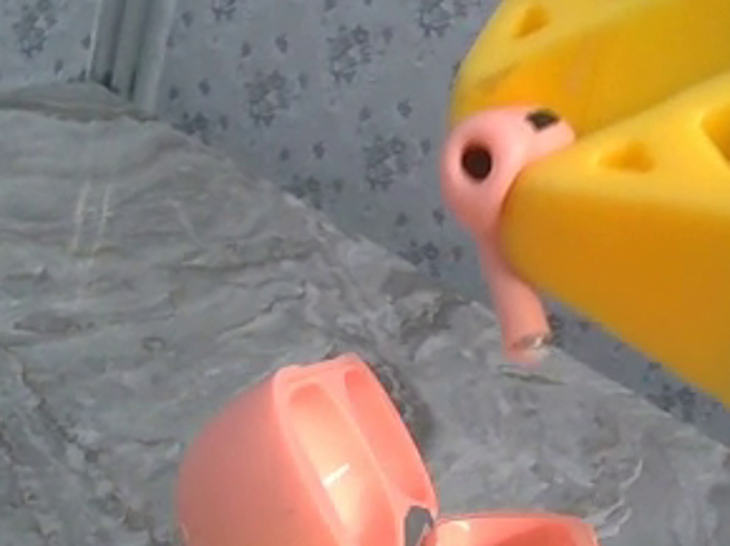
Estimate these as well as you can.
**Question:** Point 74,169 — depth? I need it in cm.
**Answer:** 69.4

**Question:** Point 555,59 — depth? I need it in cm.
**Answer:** 11.2

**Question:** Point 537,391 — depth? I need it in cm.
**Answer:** 63.9

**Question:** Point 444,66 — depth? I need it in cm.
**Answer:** 76.8

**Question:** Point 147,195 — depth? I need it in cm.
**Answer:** 69.9

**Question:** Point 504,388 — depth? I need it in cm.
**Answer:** 62.9

